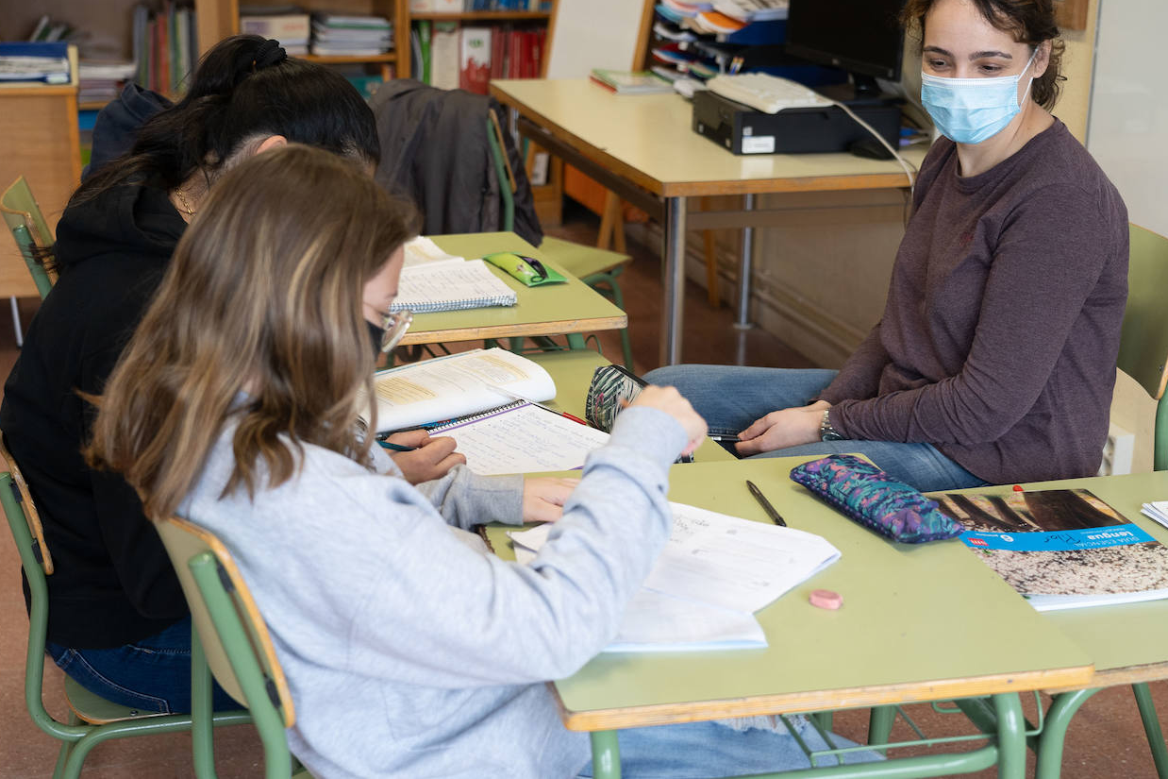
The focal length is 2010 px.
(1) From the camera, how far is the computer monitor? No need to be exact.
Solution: Depth: 3.8 metres.
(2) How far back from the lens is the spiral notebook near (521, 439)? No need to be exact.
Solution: Maybe 2.3 metres.
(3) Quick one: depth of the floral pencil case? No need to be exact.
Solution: That's 2.0 metres.
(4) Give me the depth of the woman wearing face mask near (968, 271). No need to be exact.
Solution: The woman wearing face mask near (968, 271) sits about 2.4 metres away.
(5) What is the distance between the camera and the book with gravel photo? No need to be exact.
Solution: 2.0 metres from the camera.
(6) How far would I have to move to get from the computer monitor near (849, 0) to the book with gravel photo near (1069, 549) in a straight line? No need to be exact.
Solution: The distance is about 2.0 metres.
